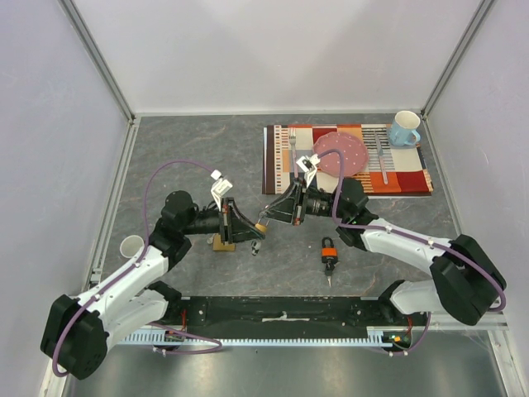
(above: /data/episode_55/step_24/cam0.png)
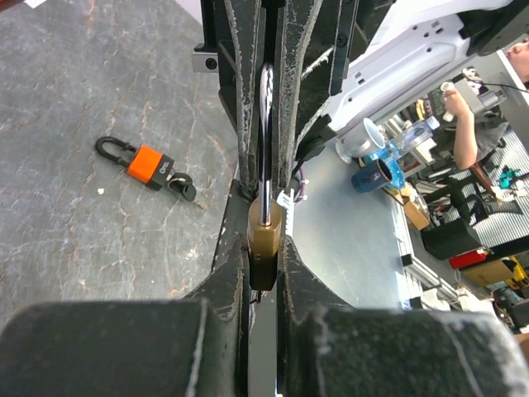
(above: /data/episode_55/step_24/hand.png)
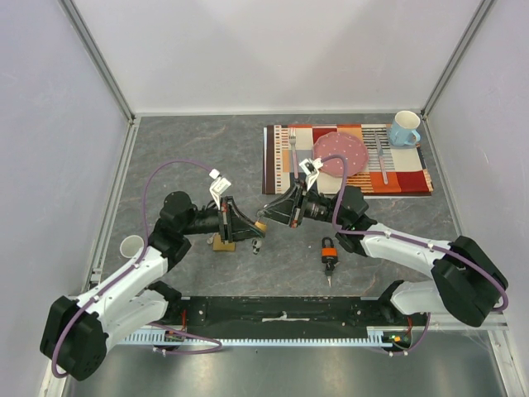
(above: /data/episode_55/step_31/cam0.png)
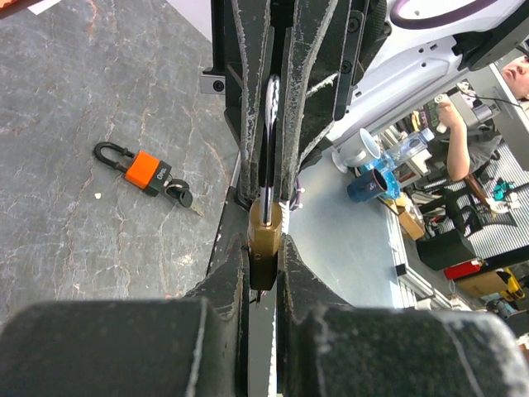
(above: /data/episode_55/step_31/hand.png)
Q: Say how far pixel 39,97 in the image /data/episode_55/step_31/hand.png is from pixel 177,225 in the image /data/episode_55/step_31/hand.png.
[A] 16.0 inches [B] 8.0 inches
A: B
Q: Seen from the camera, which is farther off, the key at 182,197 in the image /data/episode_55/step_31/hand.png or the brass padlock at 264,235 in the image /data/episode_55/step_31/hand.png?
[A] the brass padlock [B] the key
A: B
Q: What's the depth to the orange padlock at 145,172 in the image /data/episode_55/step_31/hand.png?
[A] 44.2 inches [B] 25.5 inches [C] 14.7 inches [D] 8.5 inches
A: C
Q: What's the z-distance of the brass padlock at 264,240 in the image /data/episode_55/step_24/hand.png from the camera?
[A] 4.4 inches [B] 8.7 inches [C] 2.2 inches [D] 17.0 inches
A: A
